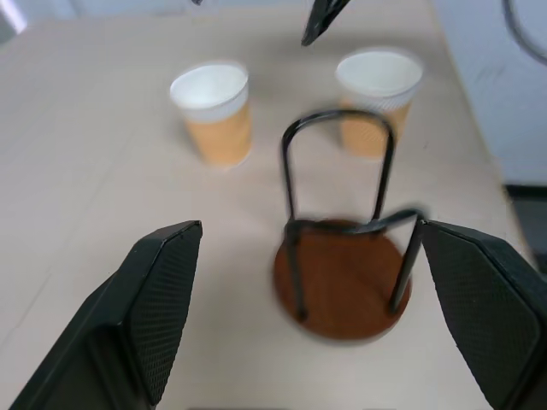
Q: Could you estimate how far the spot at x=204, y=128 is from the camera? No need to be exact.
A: Approximately 31 centimeters
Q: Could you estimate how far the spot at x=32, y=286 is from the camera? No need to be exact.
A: Approximately 29 centimeters
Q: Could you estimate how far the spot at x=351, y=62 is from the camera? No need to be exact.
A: Approximately 30 centimeters
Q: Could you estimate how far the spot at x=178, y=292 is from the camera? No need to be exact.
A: Approximately 8 centimeters
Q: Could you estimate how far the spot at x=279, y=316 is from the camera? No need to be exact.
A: Approximately 25 centimeters
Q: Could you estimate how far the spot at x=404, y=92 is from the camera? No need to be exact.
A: Approximately 28 centimeters
